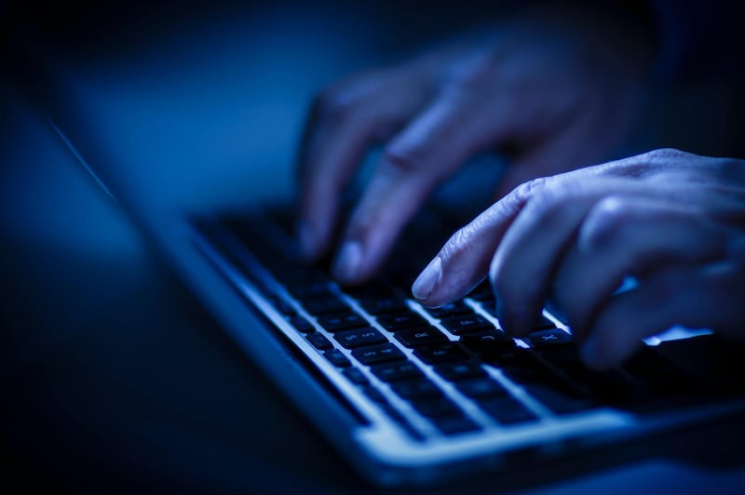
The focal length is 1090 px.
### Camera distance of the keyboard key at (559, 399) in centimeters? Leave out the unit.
38.1

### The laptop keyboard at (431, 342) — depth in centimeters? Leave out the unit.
42.4

